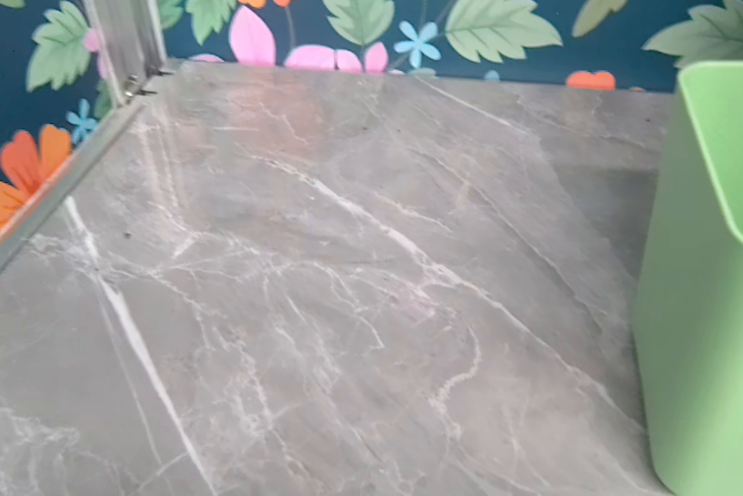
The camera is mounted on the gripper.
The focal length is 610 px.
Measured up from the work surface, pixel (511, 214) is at 0 mm.
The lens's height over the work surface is 191 mm.
